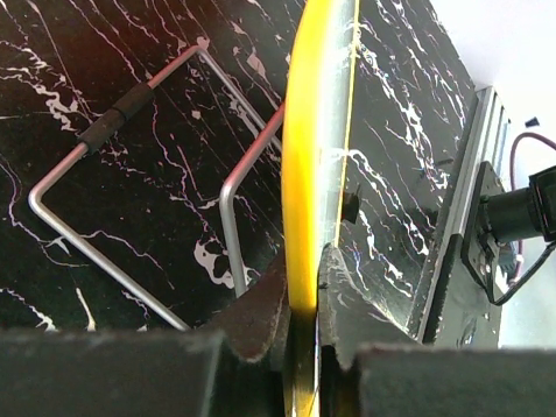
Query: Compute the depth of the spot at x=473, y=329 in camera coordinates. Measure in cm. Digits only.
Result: 48.3
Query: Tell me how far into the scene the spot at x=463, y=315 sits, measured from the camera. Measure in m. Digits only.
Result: 0.475
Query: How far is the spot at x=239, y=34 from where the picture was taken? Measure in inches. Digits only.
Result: 13.4
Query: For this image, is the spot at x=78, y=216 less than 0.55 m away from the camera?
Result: yes
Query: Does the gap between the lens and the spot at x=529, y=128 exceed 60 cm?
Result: yes
